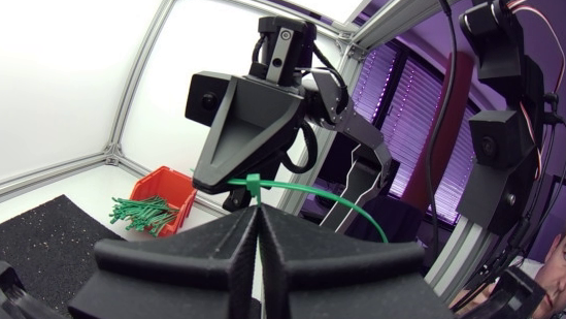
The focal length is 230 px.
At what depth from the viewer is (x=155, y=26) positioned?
0.676 meters

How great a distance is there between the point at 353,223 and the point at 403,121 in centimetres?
213.4

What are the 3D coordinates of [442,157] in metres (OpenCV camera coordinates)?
(1.650, 0.003, 1.999)

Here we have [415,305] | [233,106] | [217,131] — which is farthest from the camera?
[233,106]

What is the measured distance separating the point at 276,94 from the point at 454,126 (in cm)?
254.1

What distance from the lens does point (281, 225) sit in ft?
0.247

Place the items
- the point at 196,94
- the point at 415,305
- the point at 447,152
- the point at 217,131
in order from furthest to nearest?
the point at 447,152
the point at 196,94
the point at 217,131
the point at 415,305

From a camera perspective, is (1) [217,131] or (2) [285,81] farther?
(2) [285,81]

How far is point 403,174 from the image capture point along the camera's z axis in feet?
9.079

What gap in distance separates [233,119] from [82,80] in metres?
0.685

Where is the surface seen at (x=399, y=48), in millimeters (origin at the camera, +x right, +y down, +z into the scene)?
(1434, -1294, 2327)

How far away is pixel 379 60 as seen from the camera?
2454 mm

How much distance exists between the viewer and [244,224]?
0.249ft

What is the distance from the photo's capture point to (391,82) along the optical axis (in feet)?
7.957

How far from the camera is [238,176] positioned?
10.8 cm

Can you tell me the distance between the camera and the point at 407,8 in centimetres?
39.0

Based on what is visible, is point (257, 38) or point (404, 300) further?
point (257, 38)

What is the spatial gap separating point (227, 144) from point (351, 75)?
0.756 m

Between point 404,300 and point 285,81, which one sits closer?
point 404,300

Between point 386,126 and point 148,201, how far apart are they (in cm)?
266.9

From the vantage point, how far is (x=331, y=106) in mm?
276

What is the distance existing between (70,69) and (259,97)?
0.649 metres

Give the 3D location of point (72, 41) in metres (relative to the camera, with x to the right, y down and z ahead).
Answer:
(-0.542, -0.304, 0.363)
